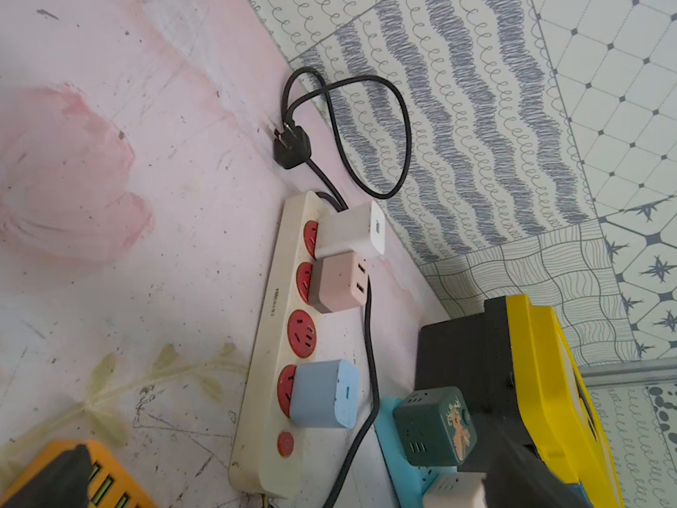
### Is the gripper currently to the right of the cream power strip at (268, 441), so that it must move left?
yes

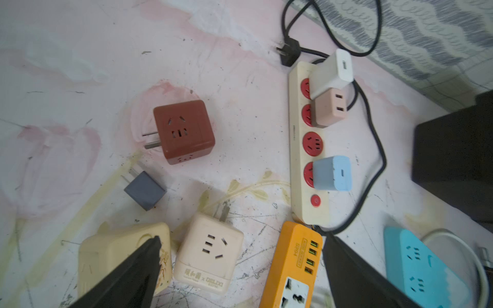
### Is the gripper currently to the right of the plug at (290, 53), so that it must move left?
no

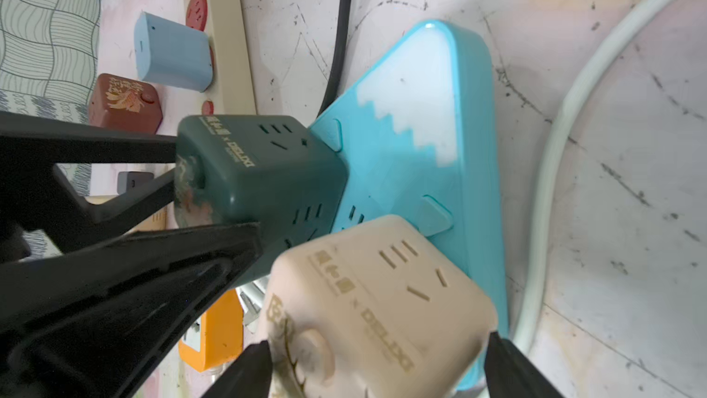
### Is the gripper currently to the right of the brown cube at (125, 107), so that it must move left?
yes

